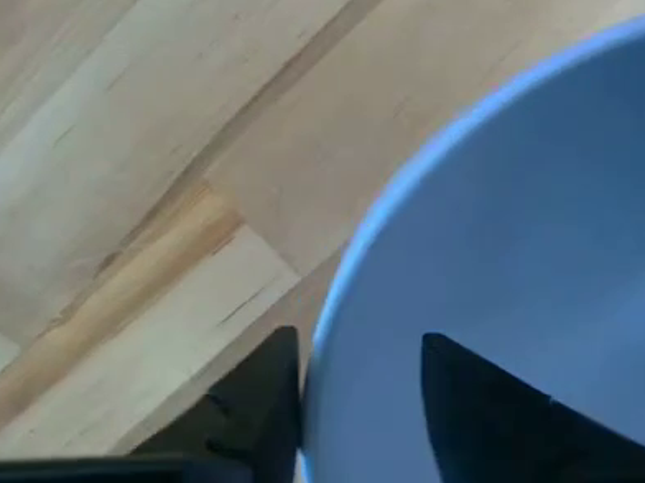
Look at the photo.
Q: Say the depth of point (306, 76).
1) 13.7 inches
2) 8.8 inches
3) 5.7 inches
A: 3) 5.7 inches
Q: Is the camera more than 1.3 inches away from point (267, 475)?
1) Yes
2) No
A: 1) Yes
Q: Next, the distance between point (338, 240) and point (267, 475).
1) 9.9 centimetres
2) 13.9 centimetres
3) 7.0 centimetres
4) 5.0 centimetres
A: 1) 9.9 centimetres
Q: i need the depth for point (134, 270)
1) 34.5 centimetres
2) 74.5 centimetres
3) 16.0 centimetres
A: 3) 16.0 centimetres
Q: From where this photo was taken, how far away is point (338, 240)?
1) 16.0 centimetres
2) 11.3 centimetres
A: 1) 16.0 centimetres
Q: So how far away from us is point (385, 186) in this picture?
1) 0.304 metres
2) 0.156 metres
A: 2) 0.156 metres
